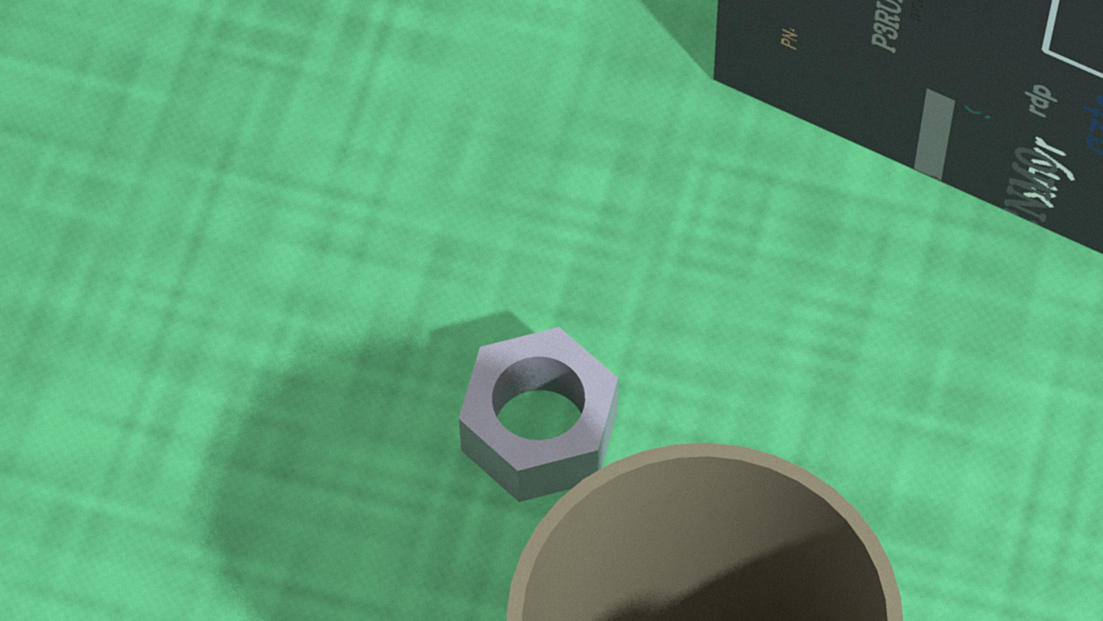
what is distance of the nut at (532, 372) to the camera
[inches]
30.8 inches

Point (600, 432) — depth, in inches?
30.2 inches

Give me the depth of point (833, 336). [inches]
31.4 inches

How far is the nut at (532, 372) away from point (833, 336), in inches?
2.8 inches

